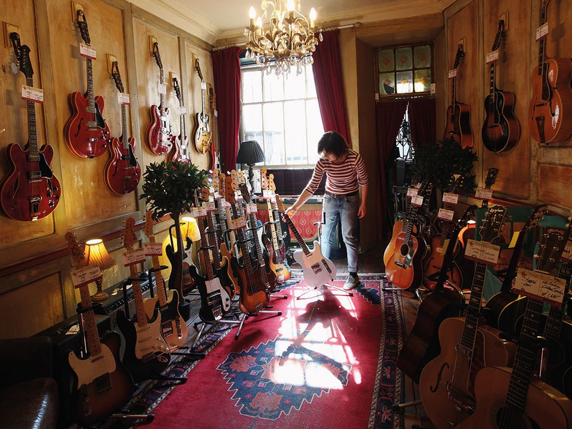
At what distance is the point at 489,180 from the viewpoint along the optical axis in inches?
145

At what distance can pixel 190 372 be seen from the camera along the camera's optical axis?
2999mm

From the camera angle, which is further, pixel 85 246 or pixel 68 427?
pixel 85 246

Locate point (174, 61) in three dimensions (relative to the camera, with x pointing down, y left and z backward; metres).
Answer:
(-1.83, 1.34, -5.00)

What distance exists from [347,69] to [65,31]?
141 inches

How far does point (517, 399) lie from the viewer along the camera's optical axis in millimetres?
1616

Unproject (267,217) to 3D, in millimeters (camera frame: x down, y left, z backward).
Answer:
(48, 276, -6113)

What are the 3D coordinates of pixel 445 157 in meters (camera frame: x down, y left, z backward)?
(-0.55, -1.52, -4.04)

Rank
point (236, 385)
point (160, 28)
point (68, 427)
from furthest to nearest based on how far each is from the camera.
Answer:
point (160, 28) > point (236, 385) > point (68, 427)

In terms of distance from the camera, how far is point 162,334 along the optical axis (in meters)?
2.96

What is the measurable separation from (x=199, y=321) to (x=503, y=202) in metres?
3.09

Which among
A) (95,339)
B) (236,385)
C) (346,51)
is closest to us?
(95,339)

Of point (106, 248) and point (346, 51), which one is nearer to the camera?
point (106, 248)

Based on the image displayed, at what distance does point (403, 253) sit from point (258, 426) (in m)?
2.14

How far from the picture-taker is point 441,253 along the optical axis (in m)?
3.64

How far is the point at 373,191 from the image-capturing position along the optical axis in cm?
622

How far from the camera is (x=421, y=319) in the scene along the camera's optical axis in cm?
240

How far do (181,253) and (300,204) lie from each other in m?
1.42

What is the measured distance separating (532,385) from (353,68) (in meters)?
4.89

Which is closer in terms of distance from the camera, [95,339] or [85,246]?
[95,339]

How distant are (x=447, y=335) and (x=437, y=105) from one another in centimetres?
464

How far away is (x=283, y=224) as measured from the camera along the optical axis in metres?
5.60

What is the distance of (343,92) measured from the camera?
5.79 m
